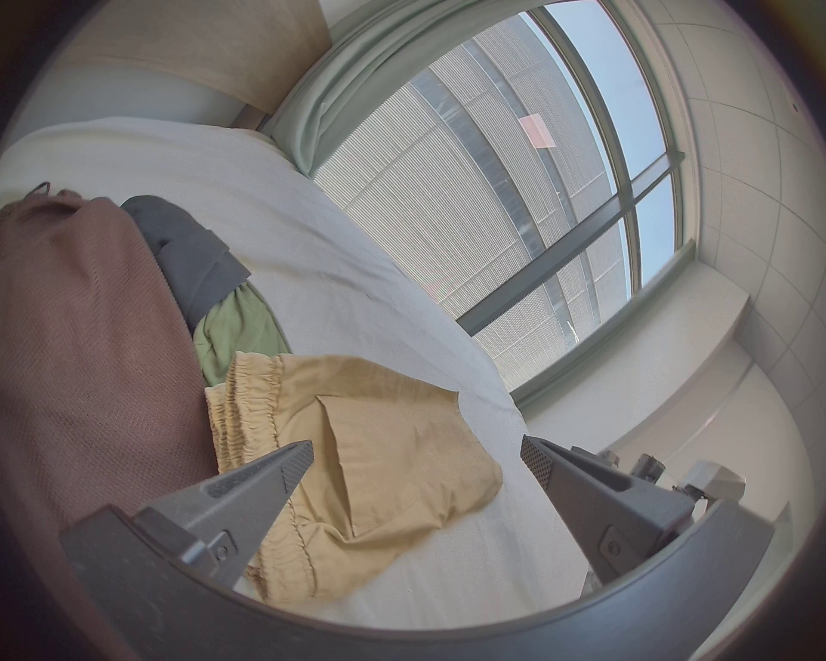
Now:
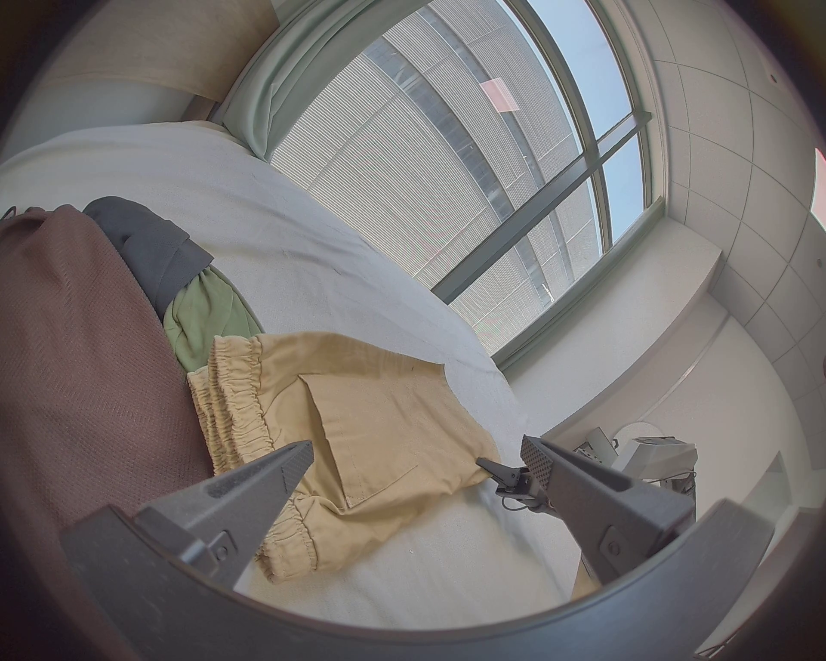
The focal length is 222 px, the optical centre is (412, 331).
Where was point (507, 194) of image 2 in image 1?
[538, 229]
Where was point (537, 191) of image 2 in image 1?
[569, 229]
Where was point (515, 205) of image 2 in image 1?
[546, 242]
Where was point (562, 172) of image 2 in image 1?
[596, 211]
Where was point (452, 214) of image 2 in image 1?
[484, 247]
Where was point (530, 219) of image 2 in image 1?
[561, 258]
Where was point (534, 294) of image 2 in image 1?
[558, 331]
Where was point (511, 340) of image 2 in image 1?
[532, 377]
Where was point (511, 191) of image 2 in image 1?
[542, 226]
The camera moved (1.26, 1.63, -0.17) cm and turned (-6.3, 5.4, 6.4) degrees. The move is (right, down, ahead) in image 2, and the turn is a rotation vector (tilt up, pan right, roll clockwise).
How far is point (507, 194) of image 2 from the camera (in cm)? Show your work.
Match in image 1: (538, 229)
Lens distortion: too large to triangulate
Depth ~ 123.4 cm
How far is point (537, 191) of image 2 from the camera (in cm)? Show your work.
Match in image 1: (569, 229)
Lens distortion: too large to triangulate
Depth ~ 126.7 cm
